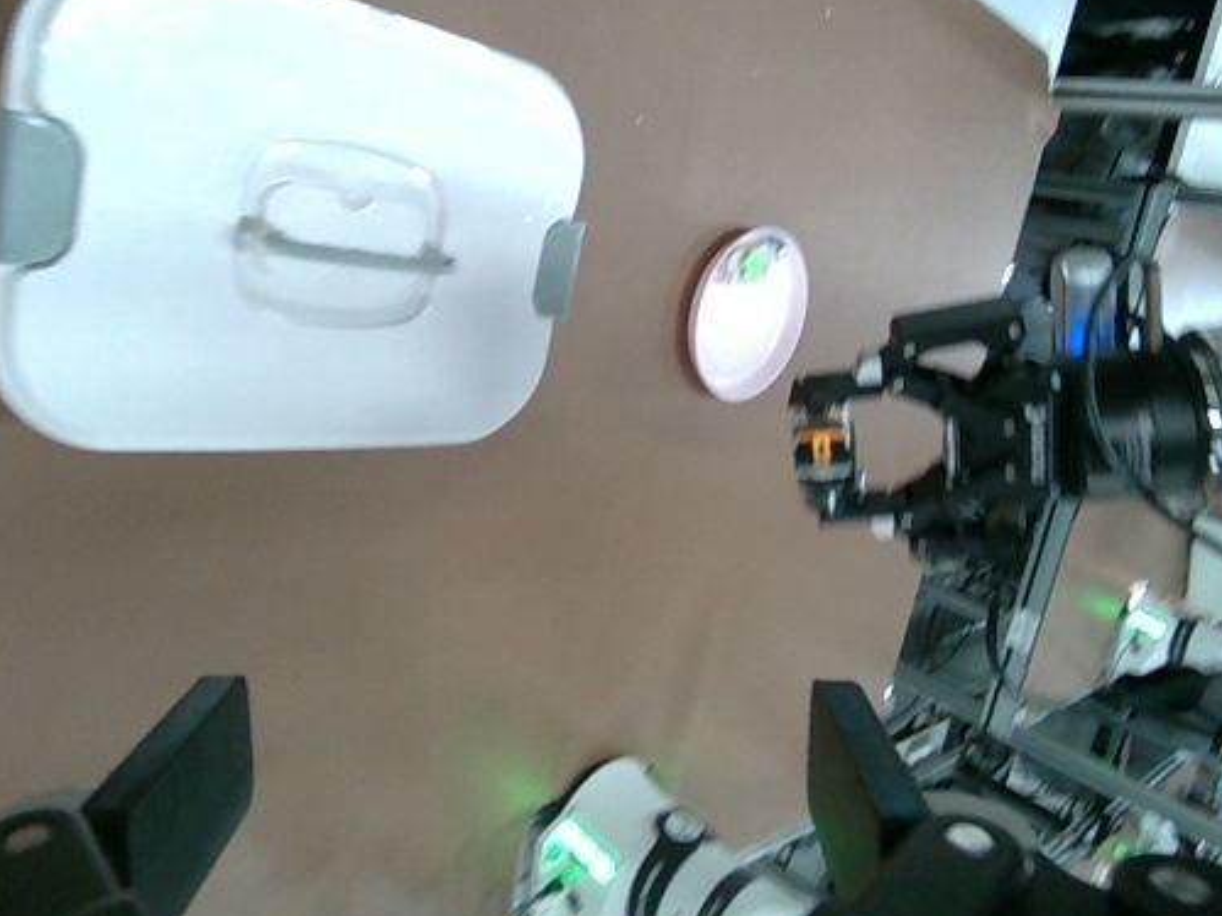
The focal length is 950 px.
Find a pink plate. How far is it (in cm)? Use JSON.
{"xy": [740, 317], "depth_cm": 100.5}
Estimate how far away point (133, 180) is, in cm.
43.0
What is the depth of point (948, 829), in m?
0.107
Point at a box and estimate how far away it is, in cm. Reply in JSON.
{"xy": [265, 206], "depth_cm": 47.6}
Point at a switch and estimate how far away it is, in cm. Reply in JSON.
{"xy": [821, 451], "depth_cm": 45.3}
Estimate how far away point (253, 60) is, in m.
0.453
